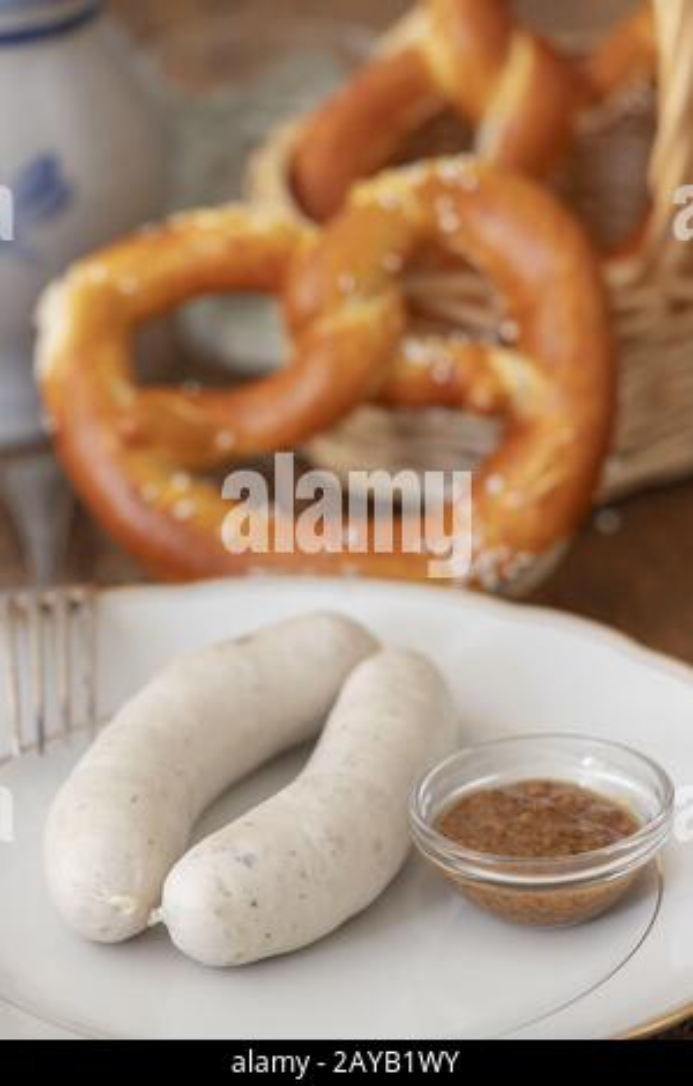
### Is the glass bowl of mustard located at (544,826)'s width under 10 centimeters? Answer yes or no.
Yes

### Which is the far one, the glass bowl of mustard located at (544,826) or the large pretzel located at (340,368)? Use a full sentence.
In this photo, of the glass bowl of mustard located at (544,826) and the large pretzel located at (340,368), the more distant one is the large pretzel.

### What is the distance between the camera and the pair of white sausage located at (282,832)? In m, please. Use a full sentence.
The pair of white sausage located at (282,832) is at a depth of 0.639 meters.

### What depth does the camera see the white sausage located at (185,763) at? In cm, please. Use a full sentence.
The white sausage located at (185,763) has a depth from the camera of 67.7 centimeters.

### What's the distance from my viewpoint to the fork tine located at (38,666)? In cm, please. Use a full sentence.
From the viewpoint of this photo, the fork tine located at (38,666) is 75.0 centimeters away.

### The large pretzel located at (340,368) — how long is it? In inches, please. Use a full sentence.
Judging from the image, the large pretzel located at (340,368) is about 6.6 inches long.

